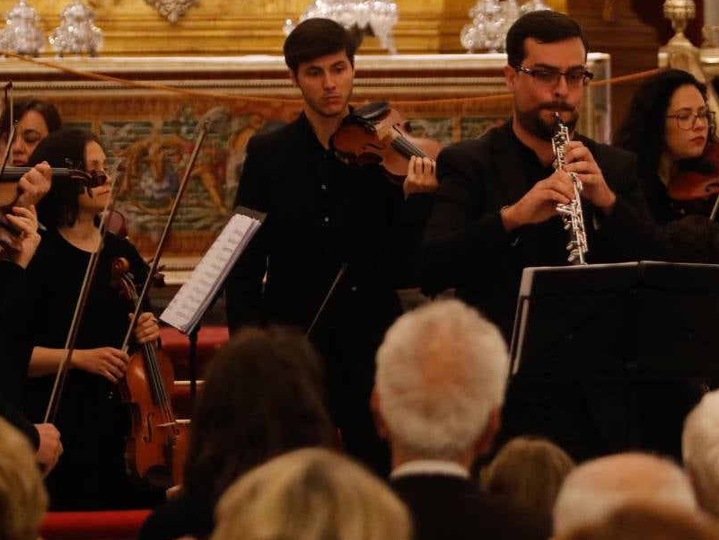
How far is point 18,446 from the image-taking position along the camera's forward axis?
6.26m

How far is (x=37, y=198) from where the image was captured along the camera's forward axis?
1127cm

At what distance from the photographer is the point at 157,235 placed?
647 inches

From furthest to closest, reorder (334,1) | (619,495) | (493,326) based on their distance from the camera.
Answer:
(334,1) → (493,326) → (619,495)

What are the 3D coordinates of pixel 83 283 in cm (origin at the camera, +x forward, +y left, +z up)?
(1154, 80, -4)

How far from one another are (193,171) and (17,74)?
2.72 feet

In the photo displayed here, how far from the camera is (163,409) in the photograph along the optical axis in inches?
455

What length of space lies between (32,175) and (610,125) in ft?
35.0

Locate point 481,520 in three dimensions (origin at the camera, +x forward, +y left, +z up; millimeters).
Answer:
(6346, -196, -401)

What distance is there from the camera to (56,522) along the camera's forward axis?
9519mm

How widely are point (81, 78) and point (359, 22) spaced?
2.53 meters

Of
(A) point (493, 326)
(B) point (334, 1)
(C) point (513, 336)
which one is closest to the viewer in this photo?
(A) point (493, 326)

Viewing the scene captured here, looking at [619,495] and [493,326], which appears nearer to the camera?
[619,495]

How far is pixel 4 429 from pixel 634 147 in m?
6.90

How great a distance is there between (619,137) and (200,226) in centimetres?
361

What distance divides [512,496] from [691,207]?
19.1ft

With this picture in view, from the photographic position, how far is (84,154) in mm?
12143

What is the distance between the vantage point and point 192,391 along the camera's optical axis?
1195 centimetres

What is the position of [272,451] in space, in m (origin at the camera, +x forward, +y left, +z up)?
(7.17, 0.16, -0.33)

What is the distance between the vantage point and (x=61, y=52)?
18826 millimetres

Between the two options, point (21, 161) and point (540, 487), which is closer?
point (540, 487)

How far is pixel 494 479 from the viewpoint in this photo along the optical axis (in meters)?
7.31

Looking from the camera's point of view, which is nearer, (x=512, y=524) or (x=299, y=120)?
(x=512, y=524)
